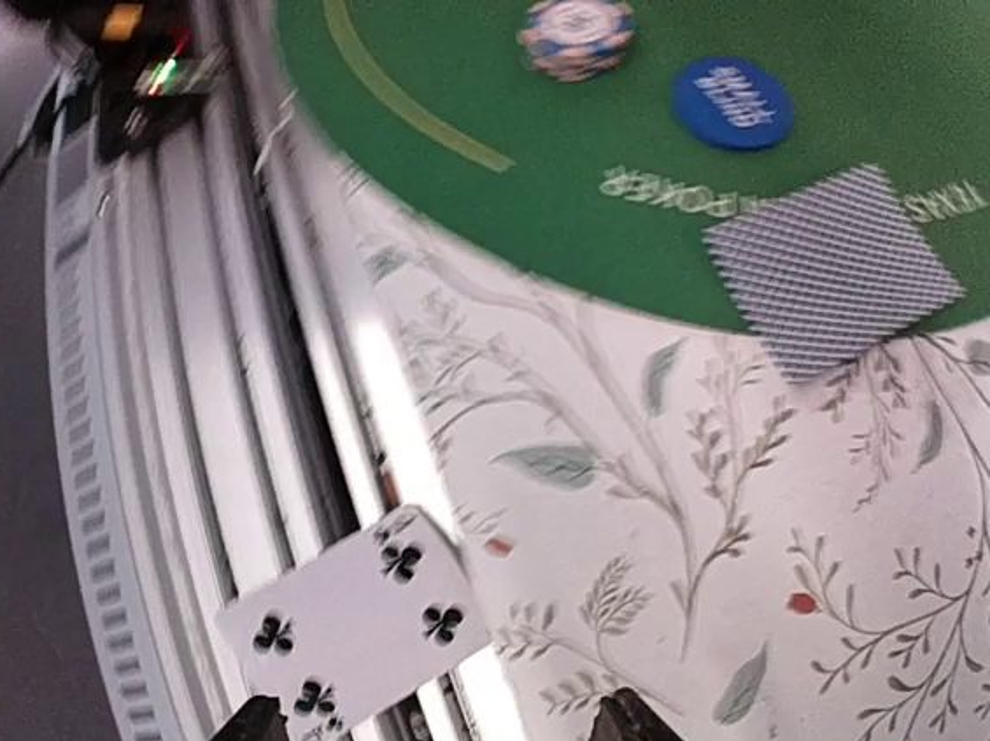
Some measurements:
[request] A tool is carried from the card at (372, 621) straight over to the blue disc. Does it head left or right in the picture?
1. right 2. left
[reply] 1
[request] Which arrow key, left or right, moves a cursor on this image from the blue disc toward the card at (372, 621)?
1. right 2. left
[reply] 2
